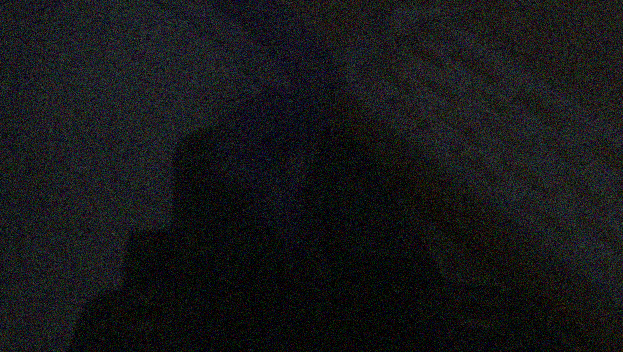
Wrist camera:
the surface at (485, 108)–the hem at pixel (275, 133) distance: 8.9 inches
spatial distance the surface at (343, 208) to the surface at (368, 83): 9.1 inches
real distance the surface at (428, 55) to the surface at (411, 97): 0.9 inches
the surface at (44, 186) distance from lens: 4.8 inches
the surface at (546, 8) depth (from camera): 14.0 inches
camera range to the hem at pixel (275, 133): 3.7 inches
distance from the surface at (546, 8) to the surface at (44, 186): 11.2 inches
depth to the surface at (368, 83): 12.3 inches
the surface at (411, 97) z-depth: 12.2 inches
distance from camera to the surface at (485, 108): 12.1 inches
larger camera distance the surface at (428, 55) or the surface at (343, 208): The surface at (428, 55)
